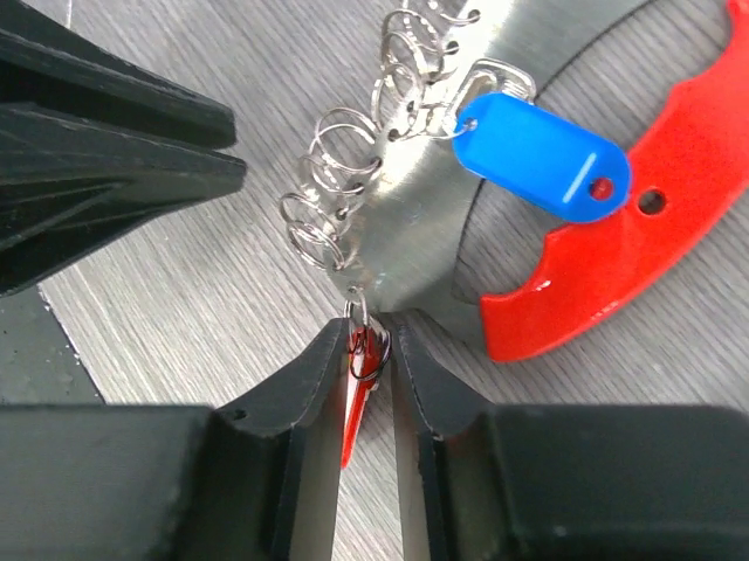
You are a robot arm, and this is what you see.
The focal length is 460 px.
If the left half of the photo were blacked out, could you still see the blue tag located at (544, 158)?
yes
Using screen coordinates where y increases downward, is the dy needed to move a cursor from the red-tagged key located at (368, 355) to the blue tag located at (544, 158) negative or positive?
negative
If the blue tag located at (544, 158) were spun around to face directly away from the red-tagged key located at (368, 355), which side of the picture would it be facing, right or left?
right
